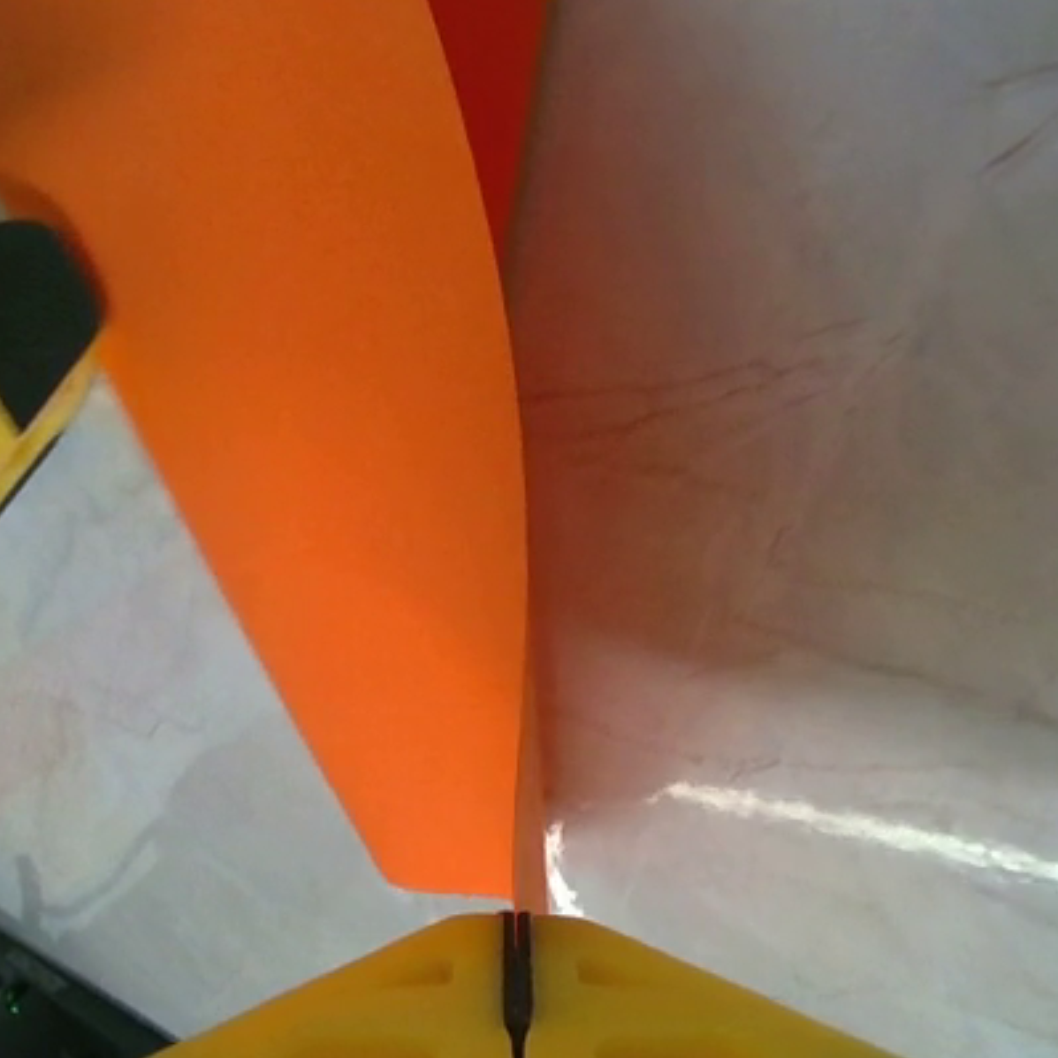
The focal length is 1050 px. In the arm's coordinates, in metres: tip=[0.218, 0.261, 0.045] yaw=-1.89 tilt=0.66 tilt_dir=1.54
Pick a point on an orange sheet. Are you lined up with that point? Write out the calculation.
Orange sheet: at (234, 117)
Spot straight below the gripper: (707, 738)
Offset right in the image ≈ -0.056 m
Offset up in the image ≈ 0.059 m
Image right, in the arm's axes = (cos(yaw), sin(yaw)) = (cos(-1.89), sin(-1.89)) = (-0.314, -0.949)
Image up, in the arm's axes = (-sin(yaw), cos(yaw)) = (0.949, -0.314)
Move = offset right · image right + offset up · image up = -0.056 · (-0.314, -0.949) + 0.059 · (0.949, -0.314) = (0.074, 0.035) m
New position = tip + move = (0.218, 0.261) + (0.074, 0.035) = (0.292, 0.296) m
Length of the move = √(0.074² + 0.035²) = 0.082 m
Lined up (within 0.02 m)? 0.082 ≥ 0.02, so no
